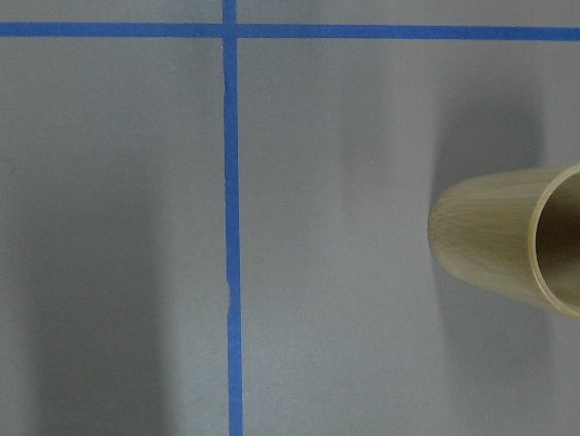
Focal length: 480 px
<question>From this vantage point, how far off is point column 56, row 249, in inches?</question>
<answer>About 13.3 inches</answer>
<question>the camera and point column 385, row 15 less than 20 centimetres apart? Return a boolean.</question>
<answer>False</answer>
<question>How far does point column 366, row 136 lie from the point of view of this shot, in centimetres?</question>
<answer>About 35.4 centimetres</answer>
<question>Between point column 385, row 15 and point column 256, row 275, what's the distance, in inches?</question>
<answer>About 8.5 inches</answer>
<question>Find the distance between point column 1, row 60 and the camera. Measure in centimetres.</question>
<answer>About 32.9 centimetres</answer>
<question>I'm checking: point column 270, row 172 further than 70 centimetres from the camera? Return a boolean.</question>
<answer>False</answer>
